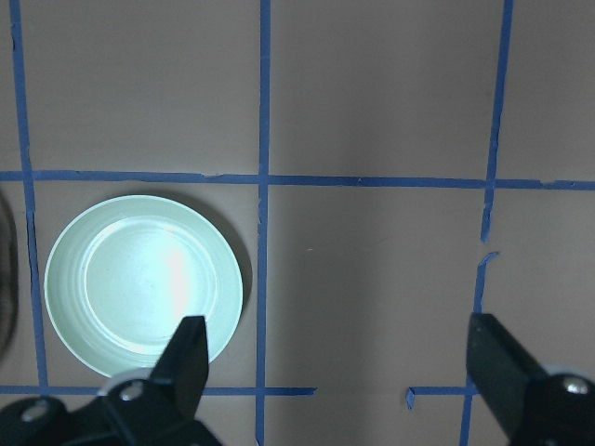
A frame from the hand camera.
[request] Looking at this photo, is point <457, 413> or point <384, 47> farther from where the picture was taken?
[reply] point <457, 413>
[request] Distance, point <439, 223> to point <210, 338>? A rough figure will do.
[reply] 268 mm
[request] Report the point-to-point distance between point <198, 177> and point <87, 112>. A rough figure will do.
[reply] 123 mm
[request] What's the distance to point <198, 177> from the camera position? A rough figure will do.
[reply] 439 mm
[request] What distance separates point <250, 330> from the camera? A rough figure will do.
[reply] 470 mm
